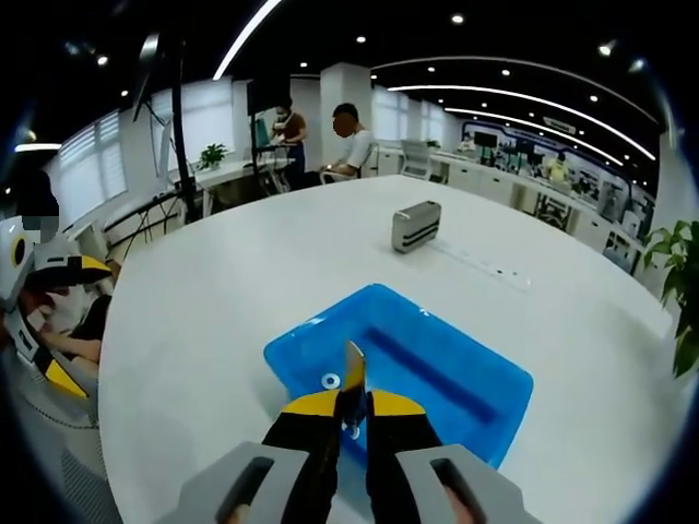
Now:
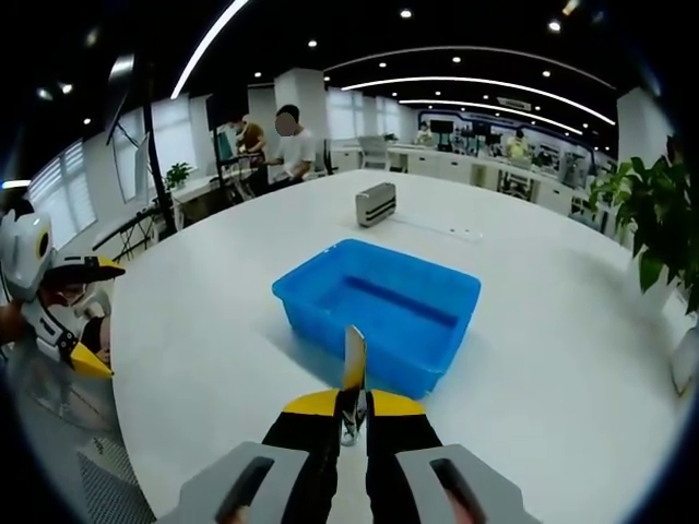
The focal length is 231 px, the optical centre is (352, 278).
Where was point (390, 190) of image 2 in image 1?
[434, 211]
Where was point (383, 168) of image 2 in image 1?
[424, 176]
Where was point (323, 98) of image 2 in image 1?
[369, 97]
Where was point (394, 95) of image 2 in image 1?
[440, 102]
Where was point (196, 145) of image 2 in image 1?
[235, 128]
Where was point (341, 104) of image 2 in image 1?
[386, 104]
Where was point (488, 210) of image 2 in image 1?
[535, 246]
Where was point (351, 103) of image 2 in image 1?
[396, 104]
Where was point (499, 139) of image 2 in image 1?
[541, 159]
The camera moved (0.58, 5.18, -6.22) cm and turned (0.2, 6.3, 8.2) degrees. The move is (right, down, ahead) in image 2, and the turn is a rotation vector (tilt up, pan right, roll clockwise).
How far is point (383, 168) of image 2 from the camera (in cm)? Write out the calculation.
Match in image 1: (424, 176)
Lens distortion: too large to triangulate
Depth by eye ≈ 258.9 cm
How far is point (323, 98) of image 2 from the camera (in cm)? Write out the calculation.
Match in image 1: (369, 97)
Lens distortion: too large to triangulate
Depth by eye ≈ 322.2 cm
